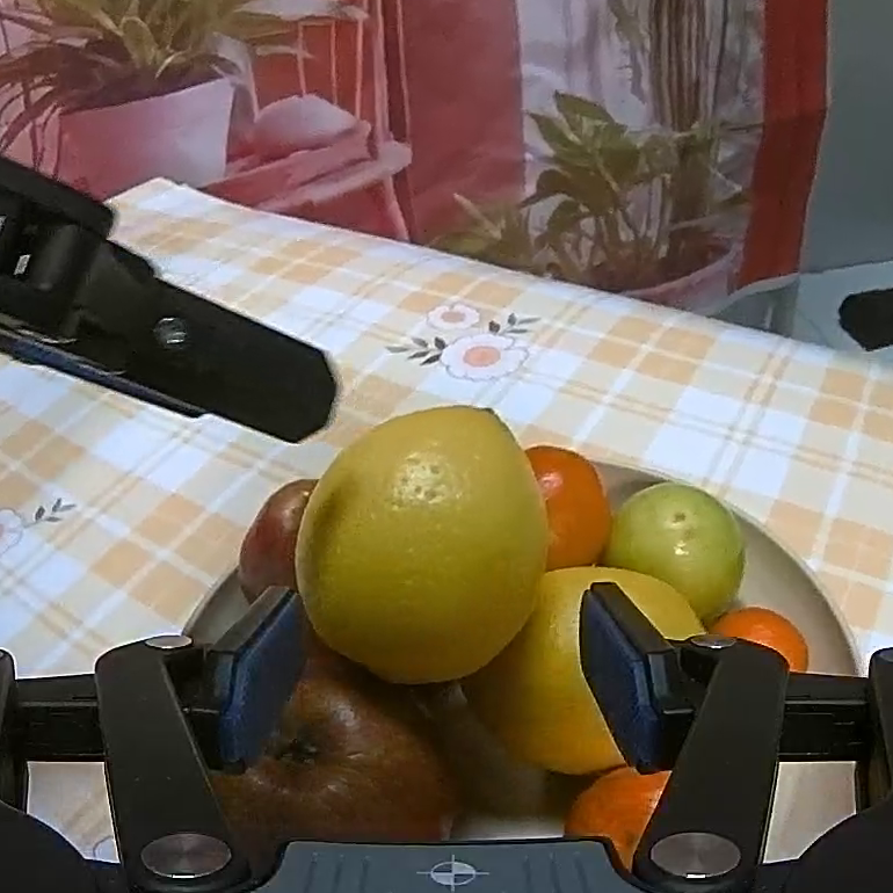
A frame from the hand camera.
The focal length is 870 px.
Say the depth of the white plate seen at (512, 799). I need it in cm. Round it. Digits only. 21
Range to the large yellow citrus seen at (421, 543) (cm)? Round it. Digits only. 17
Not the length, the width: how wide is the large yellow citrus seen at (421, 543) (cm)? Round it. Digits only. 5
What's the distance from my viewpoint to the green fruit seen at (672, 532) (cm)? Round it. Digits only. 23
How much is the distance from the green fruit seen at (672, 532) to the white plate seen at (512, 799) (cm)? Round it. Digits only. 9
